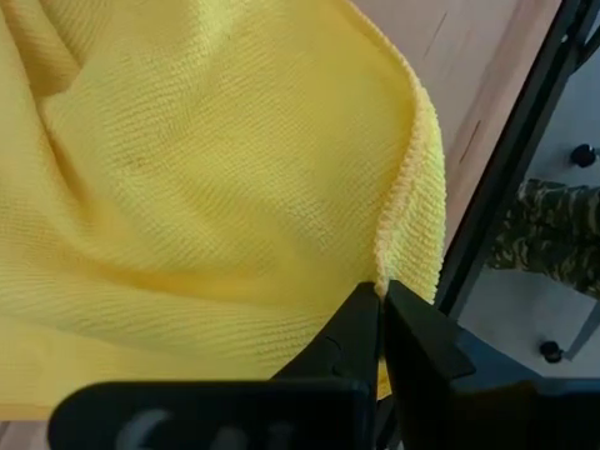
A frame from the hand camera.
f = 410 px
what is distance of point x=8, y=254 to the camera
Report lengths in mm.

143 mm

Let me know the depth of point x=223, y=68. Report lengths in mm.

140 mm

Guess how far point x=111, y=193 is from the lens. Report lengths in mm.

137 mm

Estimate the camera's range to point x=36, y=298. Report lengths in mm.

138 mm

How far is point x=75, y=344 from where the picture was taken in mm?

146 mm

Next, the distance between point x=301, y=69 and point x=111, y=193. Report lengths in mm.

75 mm

